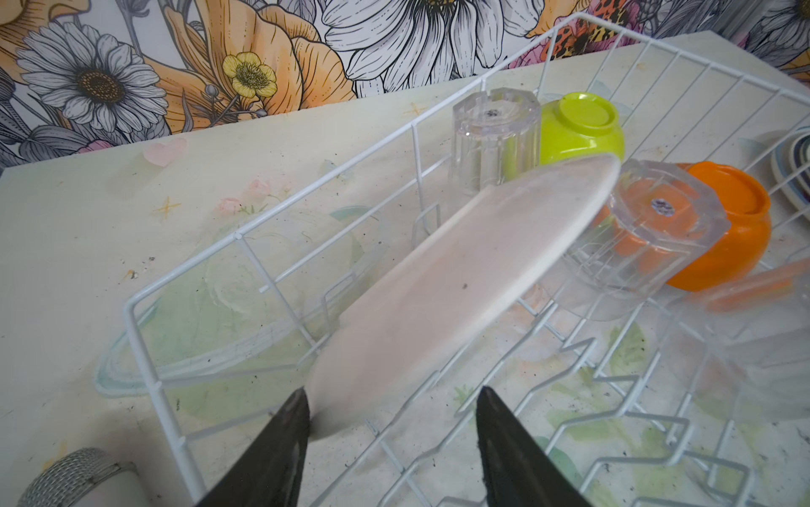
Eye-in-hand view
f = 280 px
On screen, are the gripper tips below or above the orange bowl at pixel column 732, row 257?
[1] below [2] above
1
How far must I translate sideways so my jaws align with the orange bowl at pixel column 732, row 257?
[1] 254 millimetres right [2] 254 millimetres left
1
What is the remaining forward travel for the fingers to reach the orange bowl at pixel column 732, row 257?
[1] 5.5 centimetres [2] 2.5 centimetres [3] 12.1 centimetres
3
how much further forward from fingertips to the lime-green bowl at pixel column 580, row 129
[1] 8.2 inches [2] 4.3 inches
1
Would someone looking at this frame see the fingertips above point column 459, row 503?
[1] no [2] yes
2
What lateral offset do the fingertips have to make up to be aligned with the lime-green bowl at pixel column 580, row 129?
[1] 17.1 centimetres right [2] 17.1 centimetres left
1
